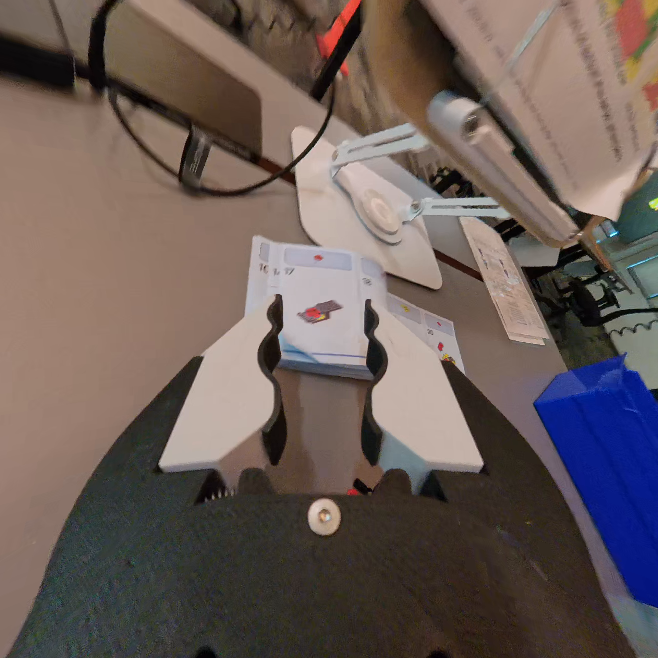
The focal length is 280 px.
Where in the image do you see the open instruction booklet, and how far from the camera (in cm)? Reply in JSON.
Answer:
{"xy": [317, 317], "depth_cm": 20.8}

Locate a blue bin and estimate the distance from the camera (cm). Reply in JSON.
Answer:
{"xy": [612, 459], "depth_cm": 35.2}

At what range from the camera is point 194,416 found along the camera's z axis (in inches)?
2.89

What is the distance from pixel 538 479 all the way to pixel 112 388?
16.4 centimetres

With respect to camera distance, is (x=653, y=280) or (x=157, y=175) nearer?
(x=157, y=175)

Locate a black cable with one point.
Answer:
(221, 193)

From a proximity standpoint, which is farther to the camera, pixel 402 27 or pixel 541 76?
pixel 541 76

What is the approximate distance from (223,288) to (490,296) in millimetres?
466

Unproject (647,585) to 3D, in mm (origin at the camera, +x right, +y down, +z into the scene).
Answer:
(399, 321, 346)

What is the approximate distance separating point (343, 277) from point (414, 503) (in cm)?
19.3

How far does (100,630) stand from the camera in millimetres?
38

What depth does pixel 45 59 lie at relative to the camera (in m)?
0.152

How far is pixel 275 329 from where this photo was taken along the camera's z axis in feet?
0.355

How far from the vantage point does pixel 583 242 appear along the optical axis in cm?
273.6

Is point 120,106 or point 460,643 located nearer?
point 460,643

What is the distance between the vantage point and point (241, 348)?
3.85 inches

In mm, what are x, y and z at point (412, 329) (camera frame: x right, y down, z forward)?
(91, 1, 299)

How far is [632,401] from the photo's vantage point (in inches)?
18.59

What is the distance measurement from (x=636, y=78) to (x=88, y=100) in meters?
0.352

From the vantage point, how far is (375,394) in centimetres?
8.0
